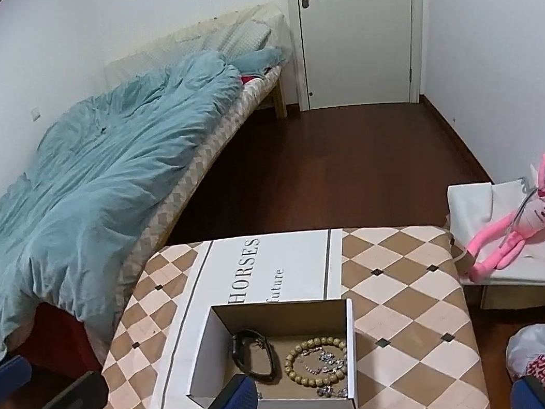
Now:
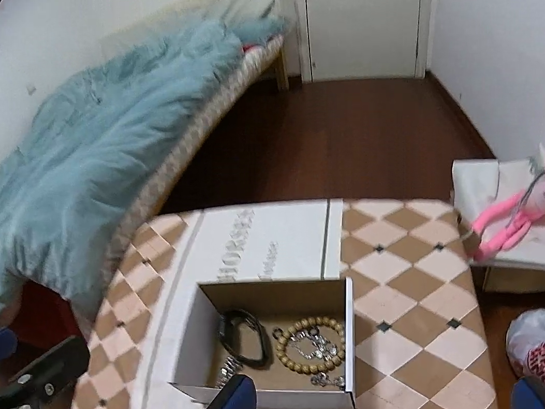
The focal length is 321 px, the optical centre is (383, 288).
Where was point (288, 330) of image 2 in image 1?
[294, 348]
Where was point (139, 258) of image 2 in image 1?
[152, 284]
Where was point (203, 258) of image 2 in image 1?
[212, 282]
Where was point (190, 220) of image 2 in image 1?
[199, 248]
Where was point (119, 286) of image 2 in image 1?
[133, 310]
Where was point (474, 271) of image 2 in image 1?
[468, 290]
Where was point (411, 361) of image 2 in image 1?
[408, 373]
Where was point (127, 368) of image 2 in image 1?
[143, 386]
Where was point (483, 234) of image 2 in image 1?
[478, 254]
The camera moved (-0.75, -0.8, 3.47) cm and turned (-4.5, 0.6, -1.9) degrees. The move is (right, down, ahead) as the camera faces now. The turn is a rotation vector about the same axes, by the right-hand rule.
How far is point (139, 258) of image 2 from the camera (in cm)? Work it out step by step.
Match in image 1: (152, 284)
Lens distortion: too large to triangulate
Depth by eye ≈ 42.8 cm
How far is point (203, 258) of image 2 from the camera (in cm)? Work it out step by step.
Match in image 1: (212, 282)
Lens distortion: too large to triangulate
Depth by eye ≈ 42.8 cm
